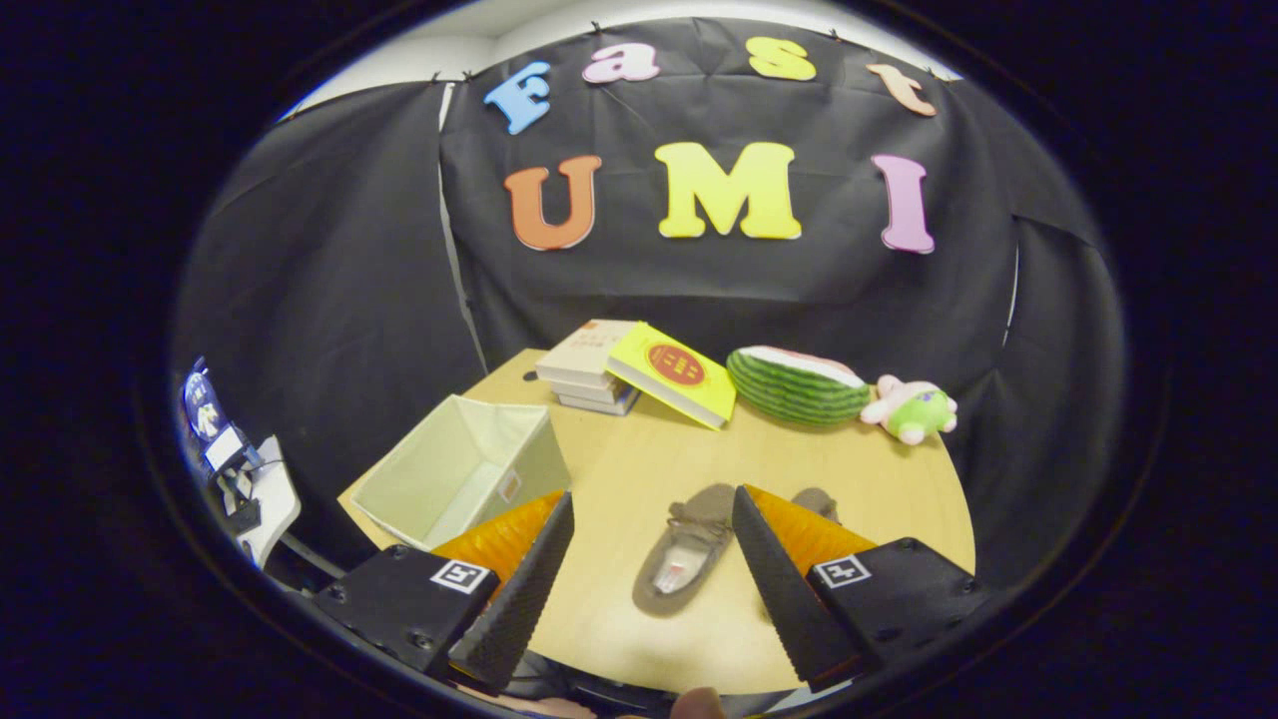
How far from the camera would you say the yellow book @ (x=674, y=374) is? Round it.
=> 63 cm
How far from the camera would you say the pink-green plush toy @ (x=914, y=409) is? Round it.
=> 42 cm
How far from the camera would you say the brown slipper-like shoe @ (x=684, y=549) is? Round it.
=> 34 cm
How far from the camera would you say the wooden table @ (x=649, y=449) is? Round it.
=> 57 cm
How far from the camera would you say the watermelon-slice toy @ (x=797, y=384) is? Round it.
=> 53 cm
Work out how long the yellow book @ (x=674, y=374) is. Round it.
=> 27 cm
